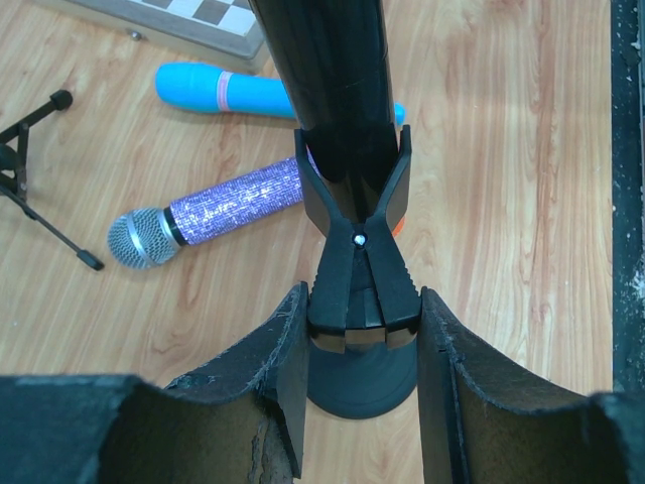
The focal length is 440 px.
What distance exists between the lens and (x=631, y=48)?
0.431 metres

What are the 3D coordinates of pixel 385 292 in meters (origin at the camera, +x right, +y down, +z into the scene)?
(0.019, 0.015, 0.126)

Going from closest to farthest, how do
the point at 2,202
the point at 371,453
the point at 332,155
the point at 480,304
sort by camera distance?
the point at 332,155, the point at 371,453, the point at 480,304, the point at 2,202

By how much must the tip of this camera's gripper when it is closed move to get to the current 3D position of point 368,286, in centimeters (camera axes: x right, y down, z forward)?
(-0.1, -0.5, -1.8)

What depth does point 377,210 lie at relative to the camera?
145mm

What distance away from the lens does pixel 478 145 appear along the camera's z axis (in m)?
0.407

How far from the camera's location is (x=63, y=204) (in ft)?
1.430

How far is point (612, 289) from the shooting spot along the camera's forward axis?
347 millimetres

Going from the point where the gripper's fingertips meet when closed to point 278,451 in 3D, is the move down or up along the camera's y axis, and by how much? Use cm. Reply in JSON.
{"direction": "down", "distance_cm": 1.7}

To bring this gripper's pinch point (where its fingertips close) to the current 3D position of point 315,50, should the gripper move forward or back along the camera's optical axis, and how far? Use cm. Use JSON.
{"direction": "back", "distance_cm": 2.0}

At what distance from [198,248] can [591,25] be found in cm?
46.9

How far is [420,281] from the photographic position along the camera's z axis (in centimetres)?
37.0

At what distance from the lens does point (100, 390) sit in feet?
0.118

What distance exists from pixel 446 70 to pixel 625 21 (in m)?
0.213

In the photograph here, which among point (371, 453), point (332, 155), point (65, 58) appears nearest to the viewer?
point (332, 155)

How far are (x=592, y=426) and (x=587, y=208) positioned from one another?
405mm

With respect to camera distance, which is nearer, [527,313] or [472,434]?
[472,434]

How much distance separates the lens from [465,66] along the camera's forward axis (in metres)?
0.440

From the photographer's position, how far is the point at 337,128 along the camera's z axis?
15.0cm

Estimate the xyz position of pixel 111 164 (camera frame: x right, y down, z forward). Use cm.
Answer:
(-20.3, -7.5, 44.6)

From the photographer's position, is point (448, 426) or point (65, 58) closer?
point (448, 426)

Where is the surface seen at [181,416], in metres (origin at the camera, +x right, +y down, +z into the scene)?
(-0.014, 0.017, 0.044)

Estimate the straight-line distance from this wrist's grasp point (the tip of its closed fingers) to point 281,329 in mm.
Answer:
51

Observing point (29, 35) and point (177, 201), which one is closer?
point (177, 201)

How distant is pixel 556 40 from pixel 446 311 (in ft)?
1.487

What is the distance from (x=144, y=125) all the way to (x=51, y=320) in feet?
0.658
